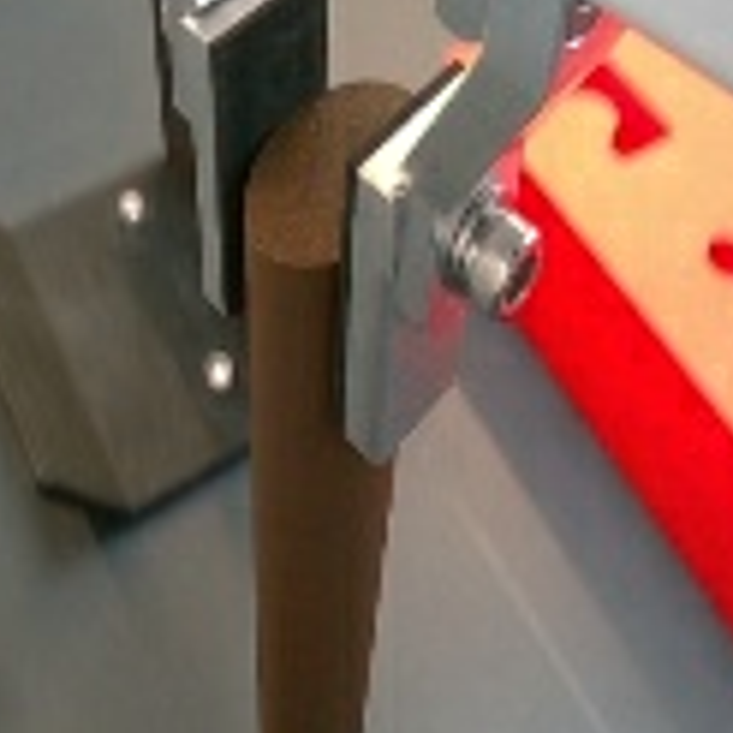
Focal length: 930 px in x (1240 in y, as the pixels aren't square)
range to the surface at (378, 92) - 15.3 centimetres
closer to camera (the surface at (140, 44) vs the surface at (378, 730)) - the surface at (378, 730)
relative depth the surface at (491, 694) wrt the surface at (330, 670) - 8.9 centimetres
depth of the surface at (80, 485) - 28.4 centimetres
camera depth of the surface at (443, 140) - 11.2 centimetres
